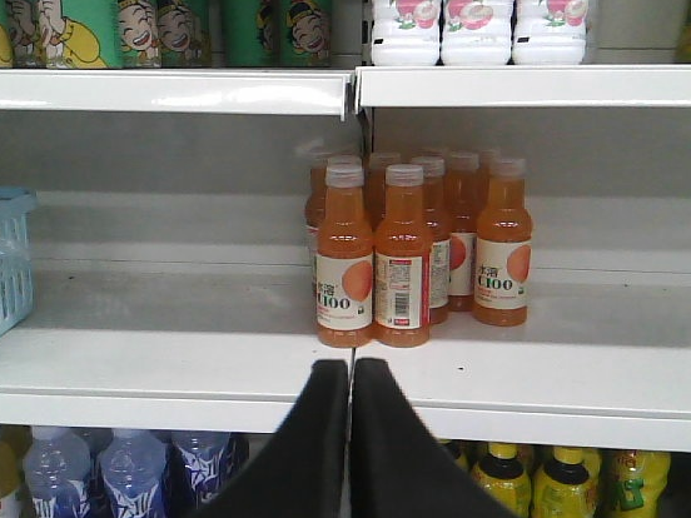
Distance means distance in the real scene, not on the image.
The spot at (x=384, y=233) is how far from the spot at (x=438, y=138)? Answer in a sentence.
Answer:
distance from the spot at (x=438, y=138) to the spot at (x=384, y=233) is roughly 251 millimeters
Which is nearer in depth, the spot at (x=15, y=39) or the spot at (x=659, y=194)? Answer in a sentence.
Answer:
Of the spot at (x=15, y=39) and the spot at (x=659, y=194), nearest the camera position is the spot at (x=15, y=39).
How far is the spot at (x=657, y=372) from me, looking through this camera? Answer in a sentence.
Answer:
Looking through the camera, the spot at (x=657, y=372) is about 628 millimeters away.
Report the depth value at the spot at (x=313, y=327). Tell me briefly.
Answer:
The spot at (x=313, y=327) sits 738 millimeters from the camera.
Is the spot at (x=384, y=233) in excess of 1300 millimeters from the lens? (Y/N)
Answer:
N
How much distance lies between the spot at (x=15, y=39) and the spot at (x=243, y=335), point to point? Answer in a sentence.
Answer:
The Euclidean distance from the spot at (x=15, y=39) to the spot at (x=243, y=335) measures 375 millimeters.
From the camera's point of view, is the spot at (x=243, y=335) more than 1000 millimeters away? (Y/N)
Answer:
N
Quick one: depth of the spot at (x=438, y=138)? Answer in a sentence.
Answer:
Measured from the camera, the spot at (x=438, y=138) is 849 millimeters away.
